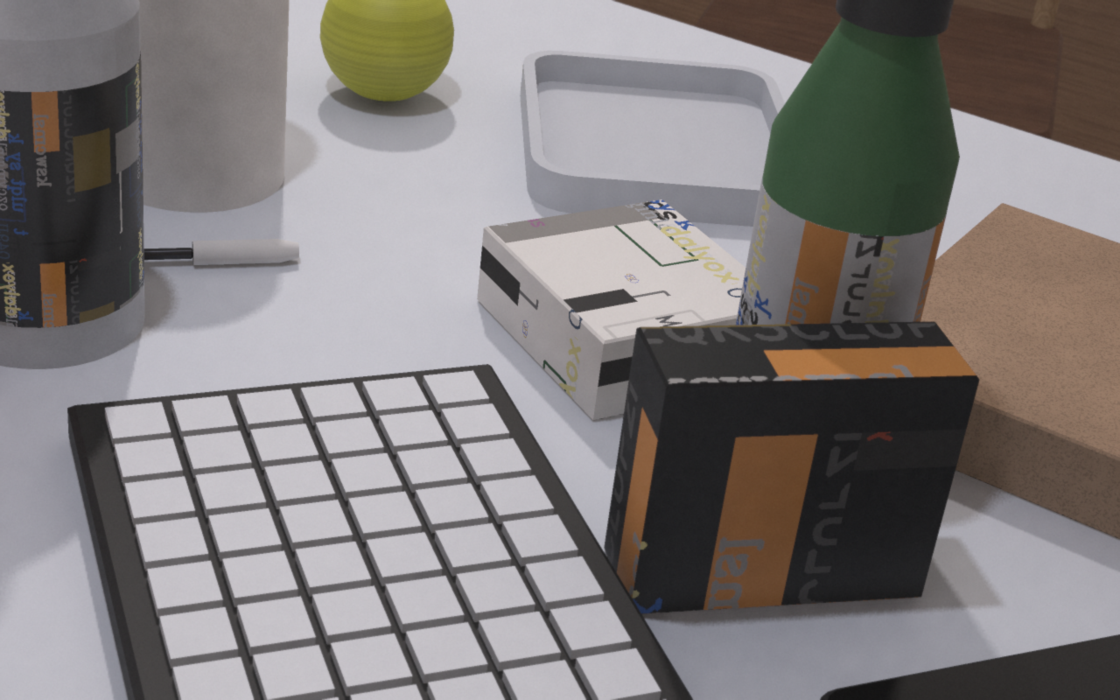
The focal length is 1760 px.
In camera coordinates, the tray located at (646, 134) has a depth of 0.749 m.
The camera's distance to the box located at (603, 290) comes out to 0.570 m.
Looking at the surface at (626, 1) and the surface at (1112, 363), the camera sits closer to the surface at (1112, 363).
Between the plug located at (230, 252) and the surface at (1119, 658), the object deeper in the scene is the plug located at (230, 252).
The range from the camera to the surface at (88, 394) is 0.540 m.
